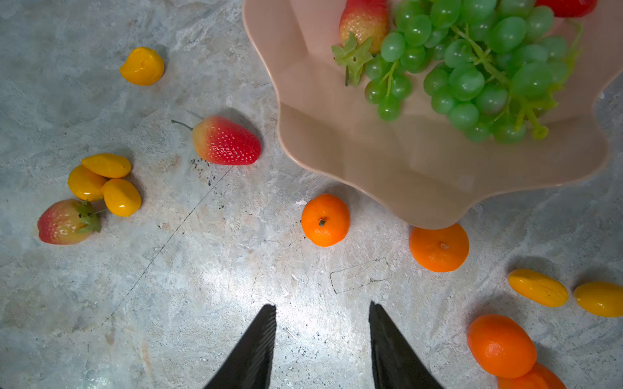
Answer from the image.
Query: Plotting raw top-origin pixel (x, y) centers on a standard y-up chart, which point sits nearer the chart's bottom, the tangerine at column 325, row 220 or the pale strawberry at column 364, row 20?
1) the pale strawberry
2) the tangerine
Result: 1)
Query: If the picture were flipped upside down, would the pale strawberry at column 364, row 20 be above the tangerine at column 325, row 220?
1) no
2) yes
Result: 1)
